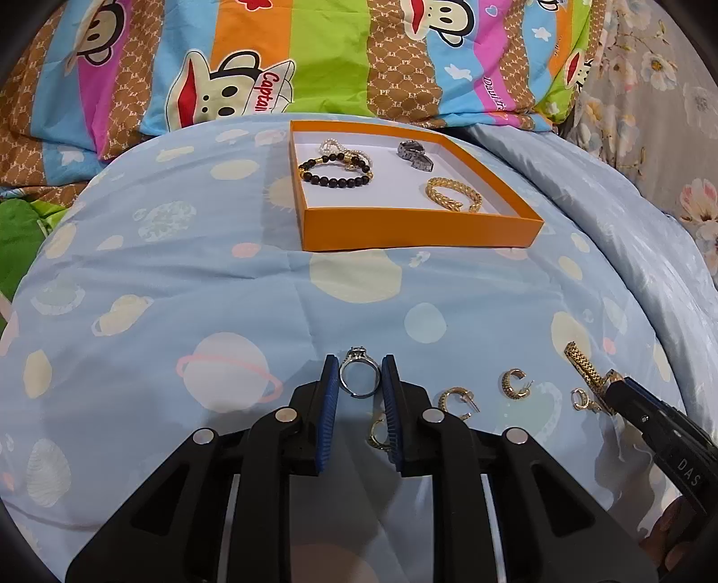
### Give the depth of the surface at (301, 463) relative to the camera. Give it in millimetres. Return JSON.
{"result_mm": 64}

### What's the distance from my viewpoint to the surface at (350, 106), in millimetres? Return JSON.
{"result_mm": 378}

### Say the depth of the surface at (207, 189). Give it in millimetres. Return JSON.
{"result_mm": 205}

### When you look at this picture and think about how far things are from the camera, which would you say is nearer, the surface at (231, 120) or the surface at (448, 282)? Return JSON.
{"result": "surface at (448, 282)"}

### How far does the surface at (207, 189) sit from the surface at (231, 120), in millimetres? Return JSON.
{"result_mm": 210}

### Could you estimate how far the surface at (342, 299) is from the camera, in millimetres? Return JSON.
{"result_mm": 151}

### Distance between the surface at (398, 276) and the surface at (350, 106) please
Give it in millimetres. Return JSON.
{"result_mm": 362}

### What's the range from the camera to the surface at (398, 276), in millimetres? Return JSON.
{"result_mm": 169}

